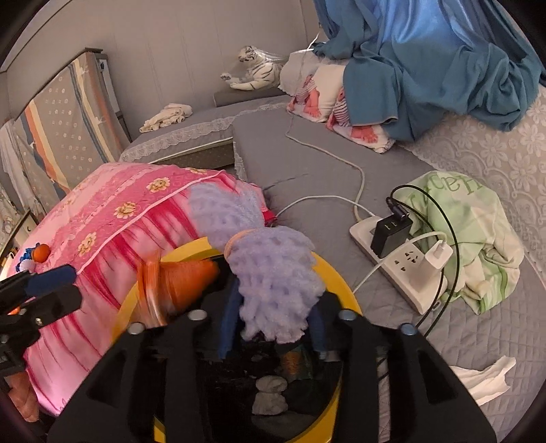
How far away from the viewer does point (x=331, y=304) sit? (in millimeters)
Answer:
About 84 mm.
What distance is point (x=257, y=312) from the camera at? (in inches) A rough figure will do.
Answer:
About 3 in.
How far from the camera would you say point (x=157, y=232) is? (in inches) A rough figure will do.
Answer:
About 11 in.
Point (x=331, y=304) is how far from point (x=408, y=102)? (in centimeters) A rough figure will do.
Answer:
About 72 cm.
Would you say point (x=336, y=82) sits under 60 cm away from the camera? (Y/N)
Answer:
N.
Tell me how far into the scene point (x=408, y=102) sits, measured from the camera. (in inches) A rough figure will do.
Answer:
About 19 in.
